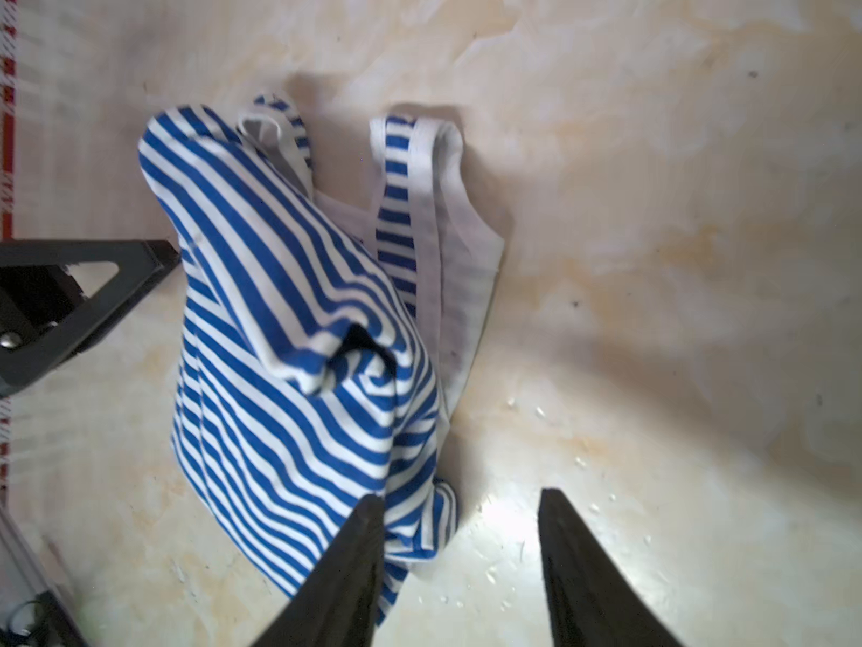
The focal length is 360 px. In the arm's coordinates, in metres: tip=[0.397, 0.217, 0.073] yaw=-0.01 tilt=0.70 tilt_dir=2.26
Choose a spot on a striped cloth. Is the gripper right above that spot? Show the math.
Striped cloth: at (347, 436)
Spot straight below the gripper: (522, 458)
Error right in the picture ≈ -0.045 m
Error up in the picture ≈ 0.014 m
Picture right, in the arm's axes = (cos(yaw), sin(yaw)) = (cos(-0.01), sin(-0.01)) = (1.000, -0.010)
Picture up, in the arm's axes = (-sin(yaw), cos(yaw)) = (0.010, 1.000)
Move = error right × picture right + error up × picture up = -0.045 × (1.000, -0.010) + 0.014 × (0.010, 1.000) = (-0.045, 0.014) m
New position = tip + move = (0.397, 0.217) + (-0.045, 0.014) = (0.352, 0.231) m
Distance to move = √((-0.045)² + 0.014²) = 0.047 m
Lined up (within 0.02 m)? 0.047 ≥ 0.02, so no
